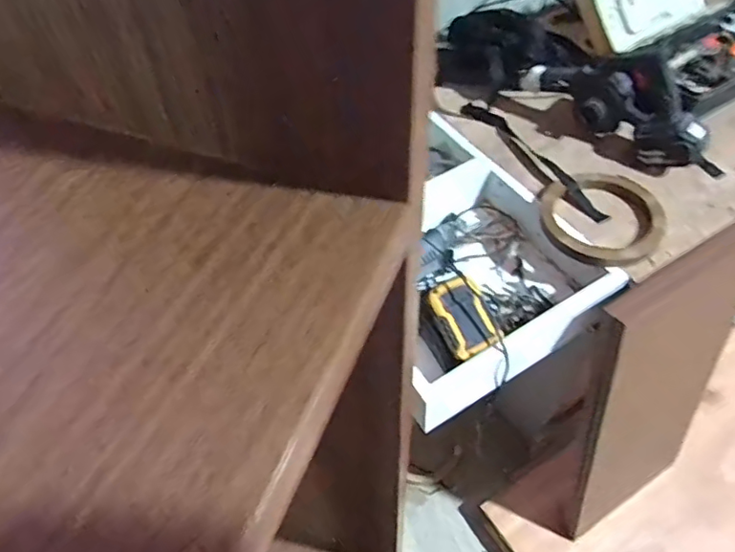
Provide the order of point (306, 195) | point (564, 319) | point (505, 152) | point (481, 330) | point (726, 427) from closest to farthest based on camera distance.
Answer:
point (306, 195) < point (481, 330) < point (564, 319) < point (505, 152) < point (726, 427)

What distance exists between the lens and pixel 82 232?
20.9cm

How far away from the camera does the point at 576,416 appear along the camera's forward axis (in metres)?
1.21

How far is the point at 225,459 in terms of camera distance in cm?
15.6

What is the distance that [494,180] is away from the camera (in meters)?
1.05

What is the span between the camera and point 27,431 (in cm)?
16.2

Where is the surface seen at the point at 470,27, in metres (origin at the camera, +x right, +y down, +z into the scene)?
(0.202, -0.485, 1.119)

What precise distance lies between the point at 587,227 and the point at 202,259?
2.879 ft

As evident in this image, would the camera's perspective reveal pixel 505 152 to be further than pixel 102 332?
Yes

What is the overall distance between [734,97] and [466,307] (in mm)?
727

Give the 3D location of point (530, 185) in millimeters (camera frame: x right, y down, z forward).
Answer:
(296, -164, 1031)

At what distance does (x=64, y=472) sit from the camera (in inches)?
6.09

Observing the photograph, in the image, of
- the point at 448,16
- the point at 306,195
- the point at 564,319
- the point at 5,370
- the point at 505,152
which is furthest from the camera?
the point at 448,16

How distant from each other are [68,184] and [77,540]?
13.6 centimetres

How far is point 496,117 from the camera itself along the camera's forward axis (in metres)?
1.14

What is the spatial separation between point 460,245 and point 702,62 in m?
0.61

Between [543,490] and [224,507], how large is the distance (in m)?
1.36

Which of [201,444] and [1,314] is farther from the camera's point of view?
[1,314]

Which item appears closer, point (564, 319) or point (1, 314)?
point (1, 314)

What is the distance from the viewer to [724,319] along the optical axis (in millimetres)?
1367

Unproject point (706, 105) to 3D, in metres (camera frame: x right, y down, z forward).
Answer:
(0.644, -0.322, 1.074)

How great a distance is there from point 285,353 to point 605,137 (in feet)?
3.42

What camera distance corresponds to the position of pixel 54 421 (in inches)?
6.44
